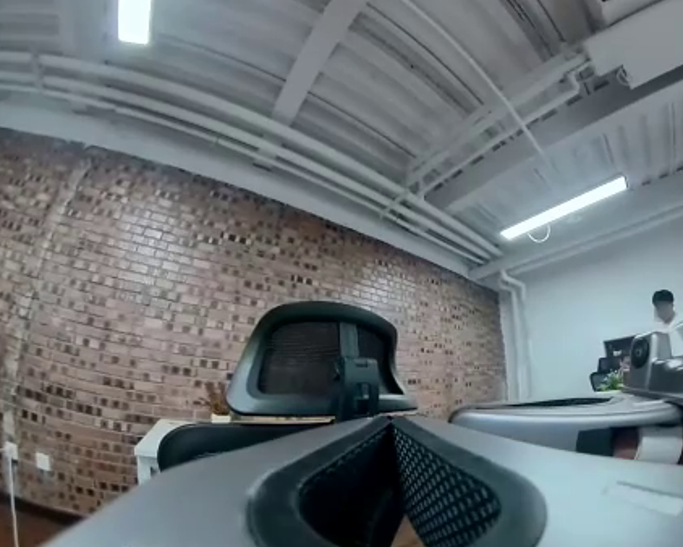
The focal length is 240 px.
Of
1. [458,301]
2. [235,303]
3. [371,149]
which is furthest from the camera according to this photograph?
[458,301]

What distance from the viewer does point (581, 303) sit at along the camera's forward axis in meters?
2.10

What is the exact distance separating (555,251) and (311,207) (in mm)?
2744

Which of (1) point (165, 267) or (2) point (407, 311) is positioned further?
(2) point (407, 311)

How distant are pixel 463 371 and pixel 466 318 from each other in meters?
0.69

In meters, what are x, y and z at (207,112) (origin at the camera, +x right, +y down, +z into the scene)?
(-1.053, -1.231, 1.657)

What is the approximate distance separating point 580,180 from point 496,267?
56.49 inches

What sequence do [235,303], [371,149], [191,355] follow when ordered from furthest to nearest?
1. [371,149]
2. [235,303]
3. [191,355]

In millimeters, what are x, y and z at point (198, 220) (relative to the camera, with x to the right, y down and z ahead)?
(-999, -374, 1633)

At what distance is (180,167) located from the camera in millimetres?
1650

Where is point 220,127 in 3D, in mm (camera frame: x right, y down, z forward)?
(-830, -981, 1499)

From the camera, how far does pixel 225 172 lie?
1.82m

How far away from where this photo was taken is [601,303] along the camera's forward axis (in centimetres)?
189.7

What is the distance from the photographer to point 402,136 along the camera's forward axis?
1919mm

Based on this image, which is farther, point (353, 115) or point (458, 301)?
point (458, 301)

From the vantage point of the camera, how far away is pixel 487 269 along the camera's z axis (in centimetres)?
280.1

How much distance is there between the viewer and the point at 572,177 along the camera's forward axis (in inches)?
68.79

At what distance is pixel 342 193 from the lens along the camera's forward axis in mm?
2033

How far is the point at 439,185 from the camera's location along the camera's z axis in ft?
7.89

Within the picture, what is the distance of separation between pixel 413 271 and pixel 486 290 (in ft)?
5.10

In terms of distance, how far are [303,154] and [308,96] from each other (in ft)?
1.51

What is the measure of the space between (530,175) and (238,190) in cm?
268.4

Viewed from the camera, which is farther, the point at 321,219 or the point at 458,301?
the point at 458,301
